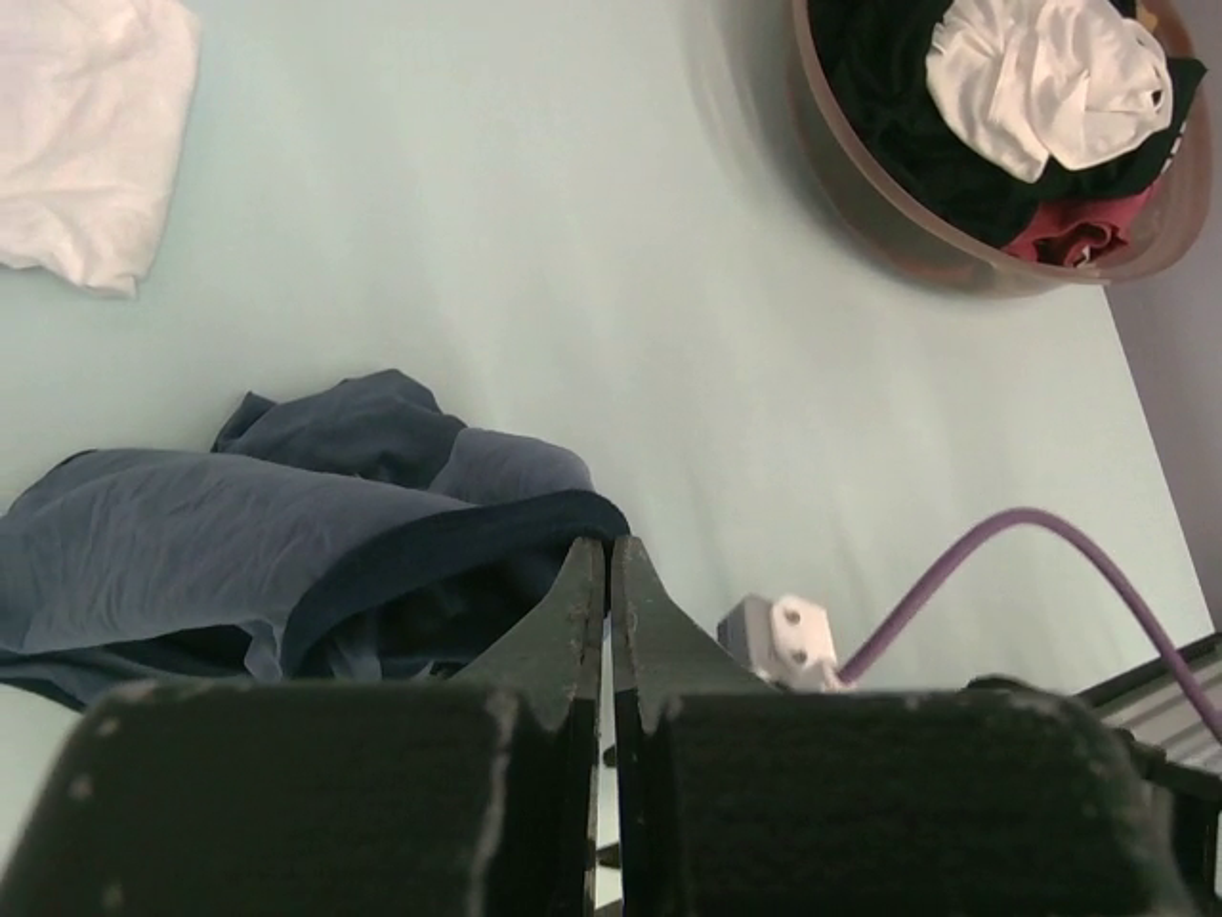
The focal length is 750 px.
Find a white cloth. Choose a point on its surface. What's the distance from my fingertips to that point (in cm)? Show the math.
Where the fingertips would meet: pixel (602, 543), depth: about 14.9 cm
White cloth: pixel (1037, 81), depth: about 53.5 cm
Ahead = object depth - fingertip depth = 53.5 - 14.9 = 38.6 cm
Right of the fingertips: about 31.1 cm
Down from the fingertips: about -28.6 cm
Total distance = sqrt(ahead^2 + right^2 + down^2) = sqrt(38.6^2 + 31.1^2 + (-28.6)^2) = 57.2 cm
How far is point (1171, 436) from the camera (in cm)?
73.8
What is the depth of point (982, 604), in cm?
62.6
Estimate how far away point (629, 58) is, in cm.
61.0
